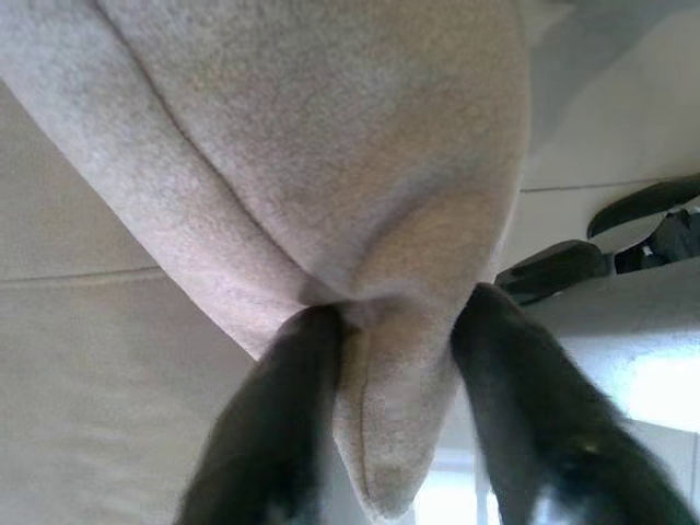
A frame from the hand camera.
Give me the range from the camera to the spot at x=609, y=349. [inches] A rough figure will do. It's roughly 8 in from the lens.
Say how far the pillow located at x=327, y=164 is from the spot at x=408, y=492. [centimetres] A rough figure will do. Close to 9 cm.
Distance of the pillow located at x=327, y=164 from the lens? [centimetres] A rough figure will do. 7 cm, roughly.
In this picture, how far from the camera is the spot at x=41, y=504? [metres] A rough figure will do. Estimated at 0.29 m.
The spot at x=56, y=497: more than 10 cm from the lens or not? yes
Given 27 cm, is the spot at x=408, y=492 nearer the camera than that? yes
